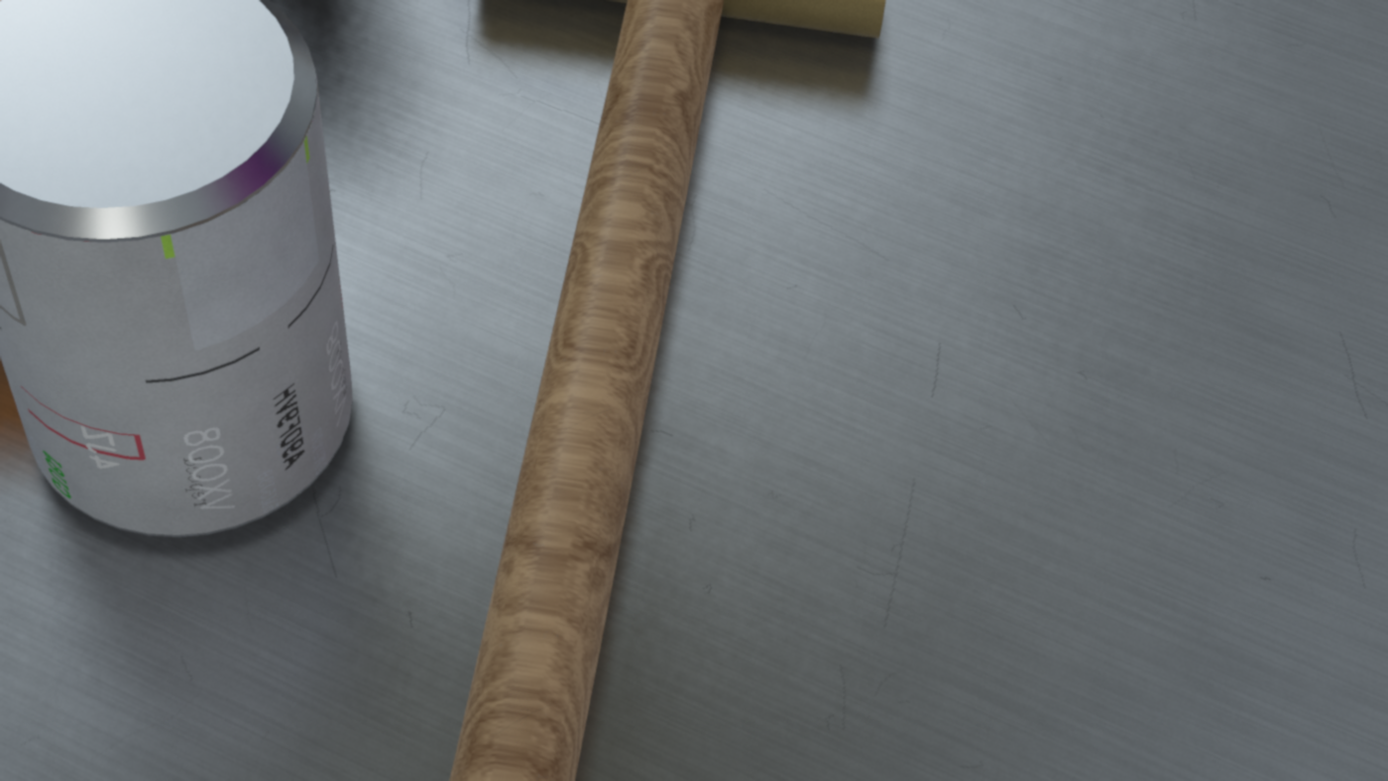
Prompt: Depth check: which is nearer the camera, the can @ (169, 259) or the spot at (390, 80)? Tell me briefly.
Response: The can @ (169, 259).

Prompt: Estimate the camera's range to the spot at (165, 252). Answer in cm. No need to be exact. Tell me briefly.
Response: Estimated at 41 cm.

Prompt: The spot at (390, 80) from the can @ (169, 259), distance, in cm? No need to be exact. Tell me briefly.
Response: About 18 cm apart.

